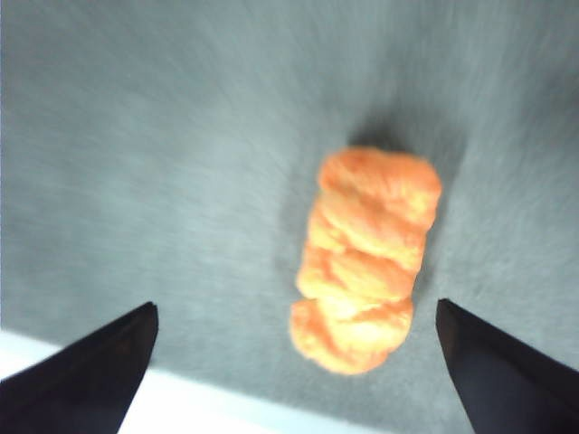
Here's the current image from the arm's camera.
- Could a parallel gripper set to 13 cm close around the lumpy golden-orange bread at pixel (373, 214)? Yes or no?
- Yes.
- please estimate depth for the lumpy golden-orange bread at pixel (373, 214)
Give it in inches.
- Roughly 7.0 in.
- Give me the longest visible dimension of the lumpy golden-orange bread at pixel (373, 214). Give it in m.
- Roughly 0.109 m.
